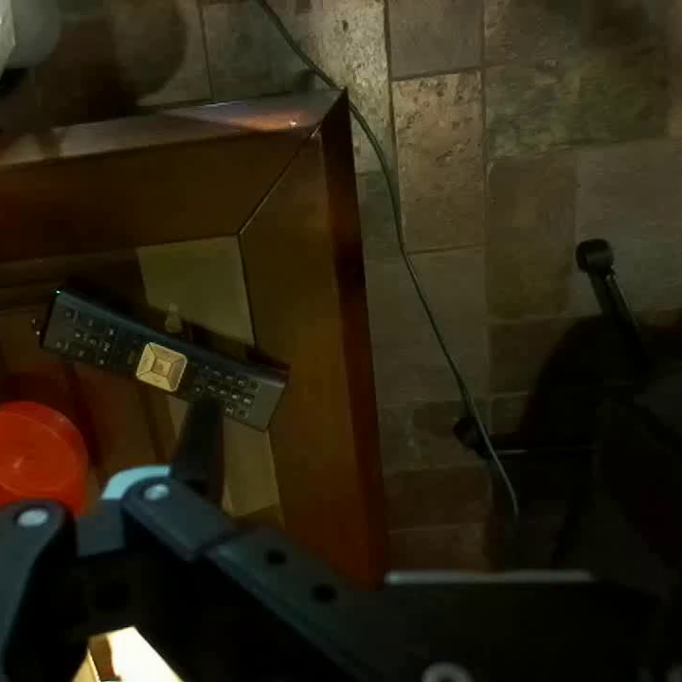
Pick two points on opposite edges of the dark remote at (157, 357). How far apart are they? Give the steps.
Physical size ~ 18.3 cm
Opposite edges: (48, 316), (276, 403)
Size in pixels = sqrt((276 - 48)**2 + (403 - 316)**2) = 244 px
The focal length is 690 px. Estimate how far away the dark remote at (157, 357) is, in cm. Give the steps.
Depth = focal length * physical size / size in pixels = 690 * 18.3 / 244 = 51.8 cm
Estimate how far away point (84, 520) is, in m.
0.116
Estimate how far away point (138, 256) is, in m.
0.525
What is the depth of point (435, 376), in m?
1.452
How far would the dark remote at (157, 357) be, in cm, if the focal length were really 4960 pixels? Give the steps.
Depth = focal length * physical size / size in pixels = 4960 * 18.3 / 244 = 372.0 cm
